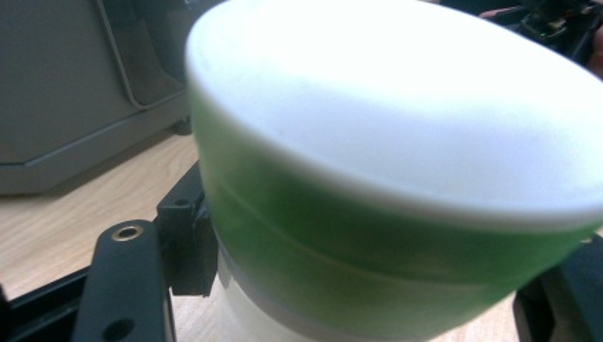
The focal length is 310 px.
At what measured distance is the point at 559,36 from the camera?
1.140 feet
